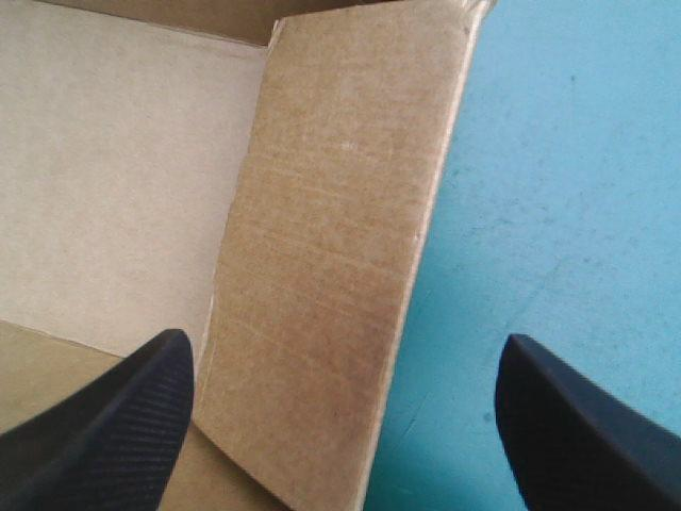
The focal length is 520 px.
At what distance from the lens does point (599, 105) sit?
256 millimetres

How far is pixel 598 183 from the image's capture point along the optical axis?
25.6cm

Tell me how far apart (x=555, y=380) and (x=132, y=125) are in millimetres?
256

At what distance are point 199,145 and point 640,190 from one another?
0.727ft

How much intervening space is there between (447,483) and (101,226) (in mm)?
225

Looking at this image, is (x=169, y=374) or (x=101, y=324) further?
(x=101, y=324)

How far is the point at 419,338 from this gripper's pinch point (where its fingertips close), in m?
0.152

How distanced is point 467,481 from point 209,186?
20.0 centimetres

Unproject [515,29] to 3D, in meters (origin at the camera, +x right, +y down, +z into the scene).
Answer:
(0.086, -0.099, 0.260)

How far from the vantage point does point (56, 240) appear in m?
0.291

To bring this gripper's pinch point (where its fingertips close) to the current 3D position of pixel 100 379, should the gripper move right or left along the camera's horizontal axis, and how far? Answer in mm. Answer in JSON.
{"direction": "left", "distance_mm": 44}

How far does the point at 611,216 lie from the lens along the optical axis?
256mm

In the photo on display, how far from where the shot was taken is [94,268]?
288 millimetres

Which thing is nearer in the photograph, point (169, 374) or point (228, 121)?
point (169, 374)

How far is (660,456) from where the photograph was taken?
74 millimetres

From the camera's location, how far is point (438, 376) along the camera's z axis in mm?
266

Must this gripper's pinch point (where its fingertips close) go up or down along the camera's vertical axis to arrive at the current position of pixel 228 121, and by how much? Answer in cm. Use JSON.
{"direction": "up", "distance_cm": 9.0}

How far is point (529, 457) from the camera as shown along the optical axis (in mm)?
104

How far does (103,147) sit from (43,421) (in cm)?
23.5

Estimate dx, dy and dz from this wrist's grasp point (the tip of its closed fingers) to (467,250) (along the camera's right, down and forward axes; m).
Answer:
(0.063, -0.022, 0.142)

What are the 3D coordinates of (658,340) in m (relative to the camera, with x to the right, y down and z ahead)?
(0.152, 0.052, 0.254)

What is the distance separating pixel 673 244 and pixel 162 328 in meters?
0.260

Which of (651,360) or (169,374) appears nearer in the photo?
(169,374)

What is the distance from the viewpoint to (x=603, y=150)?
0.256m

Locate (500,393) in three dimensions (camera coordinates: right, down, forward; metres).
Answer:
(0.036, 0.037, 0.119)
